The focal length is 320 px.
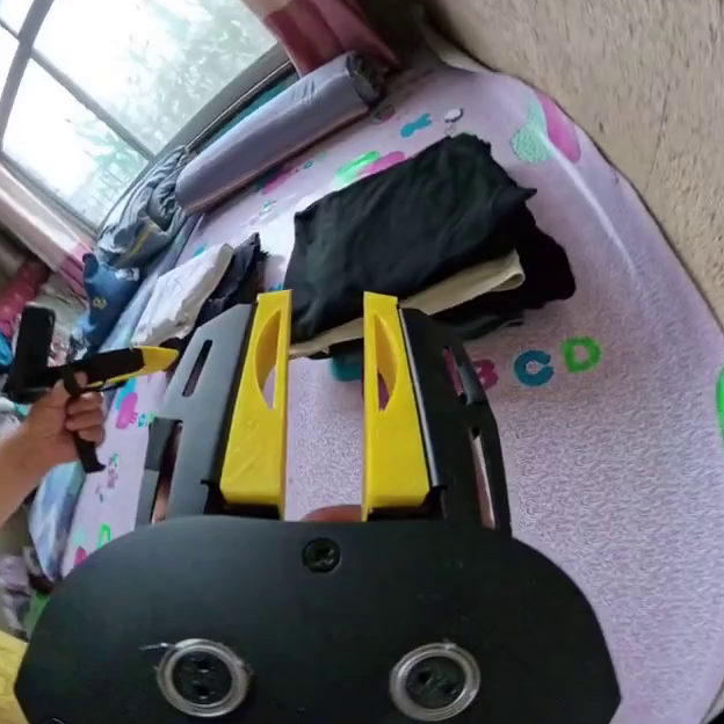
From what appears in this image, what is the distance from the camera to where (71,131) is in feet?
4.397

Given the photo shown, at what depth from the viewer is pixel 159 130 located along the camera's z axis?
58.01 inches

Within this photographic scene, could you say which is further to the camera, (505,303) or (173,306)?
(173,306)

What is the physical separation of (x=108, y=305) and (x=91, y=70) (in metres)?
1.611

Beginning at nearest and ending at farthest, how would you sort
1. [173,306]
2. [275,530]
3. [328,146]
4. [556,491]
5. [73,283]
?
1. [275,530]
2. [556,491]
3. [173,306]
4. [328,146]
5. [73,283]

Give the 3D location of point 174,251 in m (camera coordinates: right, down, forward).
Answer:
(-0.875, -0.496, 1.299)

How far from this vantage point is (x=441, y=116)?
2.295 ft

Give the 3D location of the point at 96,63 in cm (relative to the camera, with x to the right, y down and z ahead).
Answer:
(-158.7, -175.5, 97.2)

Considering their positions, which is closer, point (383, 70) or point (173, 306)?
point (173, 306)

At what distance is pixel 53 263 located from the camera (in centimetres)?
189.5

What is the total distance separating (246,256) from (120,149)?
2.003m

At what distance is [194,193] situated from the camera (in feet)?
4.015

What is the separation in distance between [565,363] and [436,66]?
116.2 centimetres

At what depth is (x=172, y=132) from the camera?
1509 mm

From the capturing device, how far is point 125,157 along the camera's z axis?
1.615m

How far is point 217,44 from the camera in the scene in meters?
1.091

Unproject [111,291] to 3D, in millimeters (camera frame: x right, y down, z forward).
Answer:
(-1158, -285, 1208)

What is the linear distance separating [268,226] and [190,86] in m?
1.396

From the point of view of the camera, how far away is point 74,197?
184.8cm

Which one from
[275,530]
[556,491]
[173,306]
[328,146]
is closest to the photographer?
[275,530]

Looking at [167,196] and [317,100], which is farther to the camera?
[167,196]

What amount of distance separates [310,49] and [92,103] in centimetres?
161.5

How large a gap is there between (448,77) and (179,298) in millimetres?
1062
